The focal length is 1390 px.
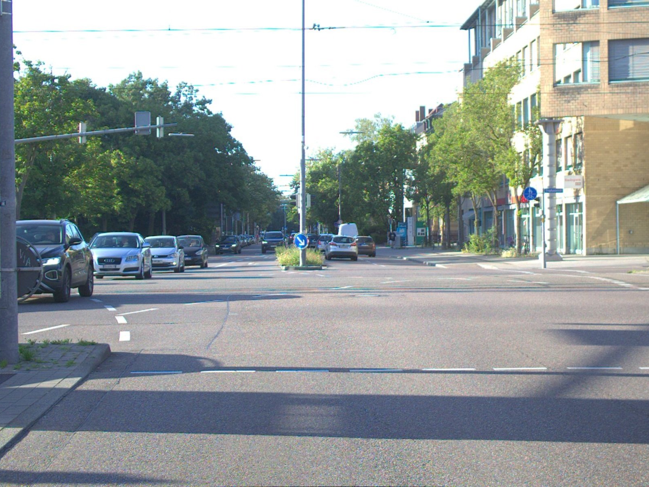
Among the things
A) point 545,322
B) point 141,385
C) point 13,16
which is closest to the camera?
point 141,385

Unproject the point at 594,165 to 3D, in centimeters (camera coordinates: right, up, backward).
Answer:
(1487, 425, -7668)

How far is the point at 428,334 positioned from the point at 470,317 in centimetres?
258

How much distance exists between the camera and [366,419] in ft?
34.3

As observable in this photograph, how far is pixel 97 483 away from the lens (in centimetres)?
806

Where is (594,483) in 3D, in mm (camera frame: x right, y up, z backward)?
(1541, -1363, -7944)

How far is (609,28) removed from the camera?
65.7 meters

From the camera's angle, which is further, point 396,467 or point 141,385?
point 141,385

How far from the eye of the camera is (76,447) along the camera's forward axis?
30.1 feet

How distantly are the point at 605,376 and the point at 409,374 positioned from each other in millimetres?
1836

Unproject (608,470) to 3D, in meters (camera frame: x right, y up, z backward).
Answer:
(1.70, -1.35, -8.33)

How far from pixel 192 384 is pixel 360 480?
4.67m

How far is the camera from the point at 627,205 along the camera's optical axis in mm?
76207

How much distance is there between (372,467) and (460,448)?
3.11 feet

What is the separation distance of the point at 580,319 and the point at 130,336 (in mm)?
6346

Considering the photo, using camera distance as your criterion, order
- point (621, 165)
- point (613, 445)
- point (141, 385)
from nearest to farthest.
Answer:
1. point (613, 445)
2. point (141, 385)
3. point (621, 165)

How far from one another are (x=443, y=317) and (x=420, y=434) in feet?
33.5

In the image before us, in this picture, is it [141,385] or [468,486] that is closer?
[468,486]

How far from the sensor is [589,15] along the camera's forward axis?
217 ft

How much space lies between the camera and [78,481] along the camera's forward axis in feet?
26.4

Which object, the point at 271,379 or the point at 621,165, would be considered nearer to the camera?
the point at 271,379

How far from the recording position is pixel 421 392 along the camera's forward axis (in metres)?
11.9

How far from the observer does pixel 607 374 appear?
13.2 m
